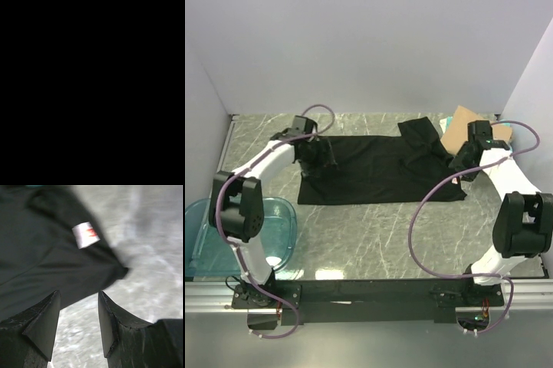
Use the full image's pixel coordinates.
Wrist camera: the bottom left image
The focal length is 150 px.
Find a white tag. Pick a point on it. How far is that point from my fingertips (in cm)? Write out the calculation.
Where the fingertips would meet: at (78, 294), depth ≈ 14.9 cm
White tag: at (85, 234), depth ≈ 21.5 cm
Forward = object depth − fingertip depth = 21.5 − 14.9 = 6.6 cm
Right of the fingertips ≈ 0.8 cm
Down from the fingertips ≈ -7.7 cm
Distance = √(forward² + right² + down²) = √(6.6² + 0.8² + (-7.7)²) = 10.2 cm
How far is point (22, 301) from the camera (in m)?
0.294
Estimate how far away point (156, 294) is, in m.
0.236
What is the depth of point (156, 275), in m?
0.223
